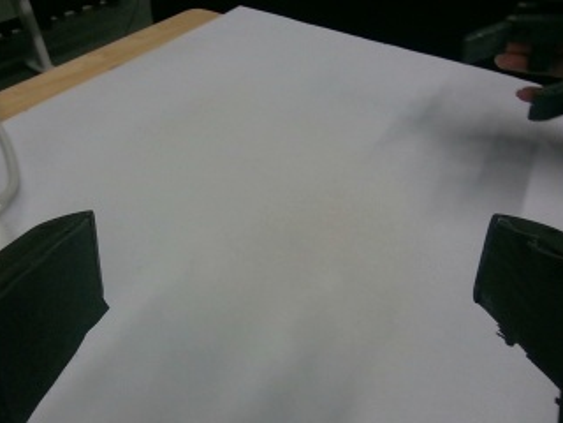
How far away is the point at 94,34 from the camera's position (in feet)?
6.005

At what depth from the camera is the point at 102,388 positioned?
205 millimetres

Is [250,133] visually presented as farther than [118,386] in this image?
Yes

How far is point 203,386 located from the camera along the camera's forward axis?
212mm

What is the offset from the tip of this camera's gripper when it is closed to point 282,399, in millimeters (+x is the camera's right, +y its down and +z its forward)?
(0, 97, 99)

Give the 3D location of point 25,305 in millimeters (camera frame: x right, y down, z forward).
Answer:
(-44, 16, 61)

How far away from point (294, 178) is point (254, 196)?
0.043 m

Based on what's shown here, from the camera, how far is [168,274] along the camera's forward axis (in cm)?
26.1

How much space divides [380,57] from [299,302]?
0.405m

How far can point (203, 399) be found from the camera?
8.17 inches

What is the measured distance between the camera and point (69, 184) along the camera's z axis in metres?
0.312

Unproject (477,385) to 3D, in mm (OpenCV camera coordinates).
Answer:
(114, 101, 231)

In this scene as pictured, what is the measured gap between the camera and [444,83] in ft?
1.613

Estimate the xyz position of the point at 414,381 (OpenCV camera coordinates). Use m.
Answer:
(0.077, 0.099, 0.228)

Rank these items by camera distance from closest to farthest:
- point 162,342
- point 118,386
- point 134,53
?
1. point 118,386
2. point 162,342
3. point 134,53

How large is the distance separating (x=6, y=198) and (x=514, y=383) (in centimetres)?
37.3

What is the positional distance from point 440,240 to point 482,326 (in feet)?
0.238

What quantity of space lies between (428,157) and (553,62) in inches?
4.92

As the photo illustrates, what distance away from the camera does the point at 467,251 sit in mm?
302

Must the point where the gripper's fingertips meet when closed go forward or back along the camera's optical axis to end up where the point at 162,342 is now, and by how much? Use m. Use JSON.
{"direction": "forward", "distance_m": 0.113}

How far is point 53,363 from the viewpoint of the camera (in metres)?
0.068

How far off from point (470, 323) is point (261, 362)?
140 mm

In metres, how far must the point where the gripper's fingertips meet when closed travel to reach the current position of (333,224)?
0.199

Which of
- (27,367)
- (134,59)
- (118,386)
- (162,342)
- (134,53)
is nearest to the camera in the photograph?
(27,367)

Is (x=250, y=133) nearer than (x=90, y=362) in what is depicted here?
No

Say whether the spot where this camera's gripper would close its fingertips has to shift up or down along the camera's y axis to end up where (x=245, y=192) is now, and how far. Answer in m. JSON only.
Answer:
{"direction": "up", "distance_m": 0.023}
